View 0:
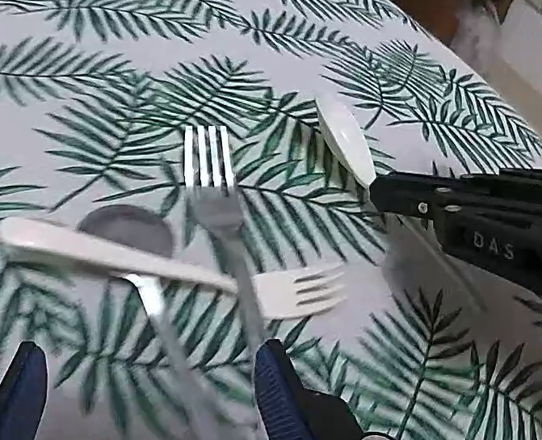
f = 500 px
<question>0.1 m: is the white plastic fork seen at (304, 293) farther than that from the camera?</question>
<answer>Yes.</answer>
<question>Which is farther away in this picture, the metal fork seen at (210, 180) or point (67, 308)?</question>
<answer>The metal fork seen at (210, 180).</answer>
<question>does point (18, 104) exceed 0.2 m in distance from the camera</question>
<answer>Yes.</answer>
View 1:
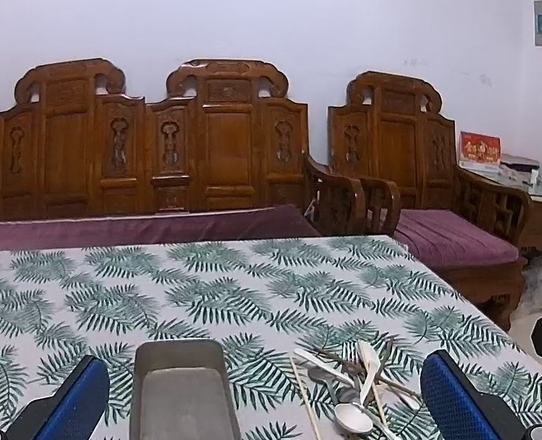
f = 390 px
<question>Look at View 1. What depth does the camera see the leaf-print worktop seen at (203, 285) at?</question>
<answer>About 0.790 m.</answer>
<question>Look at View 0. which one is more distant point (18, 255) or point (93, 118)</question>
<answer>Point (93, 118).</answer>
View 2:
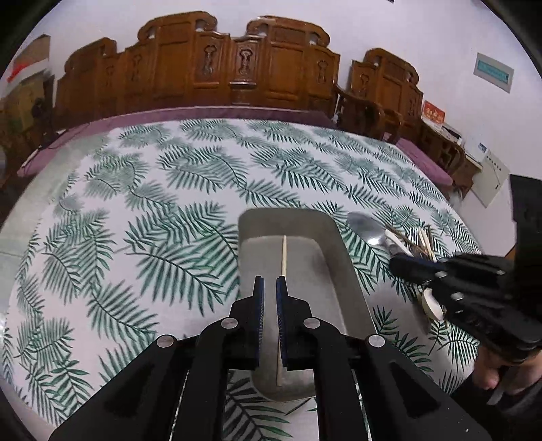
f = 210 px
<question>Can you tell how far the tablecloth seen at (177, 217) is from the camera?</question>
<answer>About 0.297 m.</answer>
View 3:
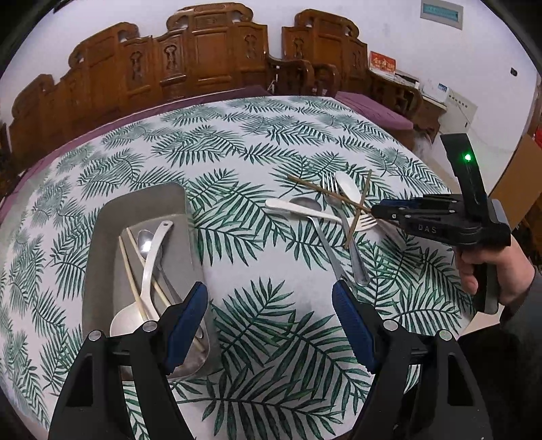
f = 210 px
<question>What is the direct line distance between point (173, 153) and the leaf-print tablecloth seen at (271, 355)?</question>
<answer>About 0.388 m.</answer>
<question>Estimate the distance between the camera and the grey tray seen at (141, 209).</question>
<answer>About 0.236 m.</answer>
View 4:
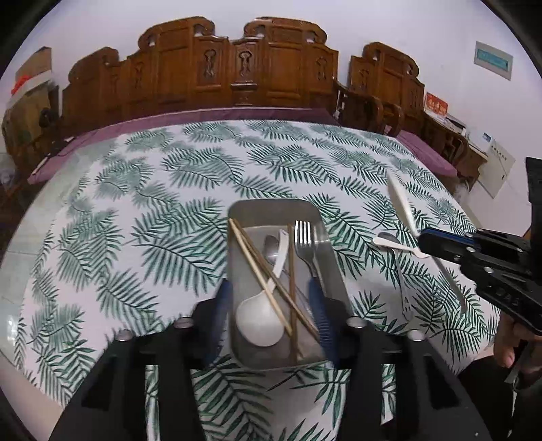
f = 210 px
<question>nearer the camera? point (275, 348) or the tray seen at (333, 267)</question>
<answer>Point (275, 348).</answer>
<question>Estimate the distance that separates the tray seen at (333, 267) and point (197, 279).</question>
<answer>About 0.176 m.</answer>
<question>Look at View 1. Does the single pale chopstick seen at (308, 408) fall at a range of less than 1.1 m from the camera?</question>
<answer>Yes.</answer>
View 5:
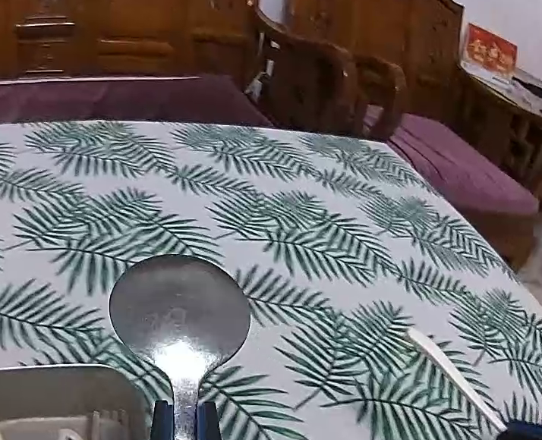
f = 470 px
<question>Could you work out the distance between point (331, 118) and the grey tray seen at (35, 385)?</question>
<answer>About 0.786 m.</answer>
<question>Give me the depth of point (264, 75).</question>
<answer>About 1.226 m.</answer>
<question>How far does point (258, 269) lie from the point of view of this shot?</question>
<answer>About 0.455 m.</answer>
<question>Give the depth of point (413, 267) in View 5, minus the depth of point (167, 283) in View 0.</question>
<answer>0.324 m.</answer>
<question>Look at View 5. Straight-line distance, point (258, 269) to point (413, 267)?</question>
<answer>About 0.201 m.</answer>
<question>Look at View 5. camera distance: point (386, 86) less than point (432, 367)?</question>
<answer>No.</answer>
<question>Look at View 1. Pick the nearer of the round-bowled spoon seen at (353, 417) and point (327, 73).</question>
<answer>The round-bowled spoon seen at (353, 417).</answer>
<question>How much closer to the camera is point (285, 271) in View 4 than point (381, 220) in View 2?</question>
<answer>0.105 m.</answer>
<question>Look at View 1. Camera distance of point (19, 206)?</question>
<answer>About 1.448 m.</answer>
